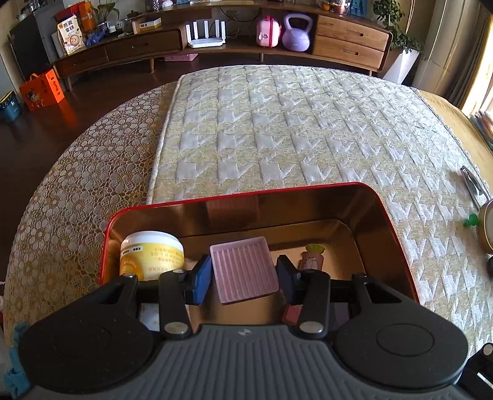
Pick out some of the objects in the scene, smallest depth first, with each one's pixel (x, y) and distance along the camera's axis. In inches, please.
1. yellow and white jar: [146, 254], 5.0 in
2. brown rectangular tray: [357, 233], 6.8 in
3. wooden tv cabinet: [356, 42], 41.9 in
4. pink toy suitcase: [268, 29], 43.5 in
5. purple kettlebell: [293, 39], 44.8 in
6. white plant pot: [397, 73], 46.0 in
7. white wifi router: [219, 39], 49.8 in

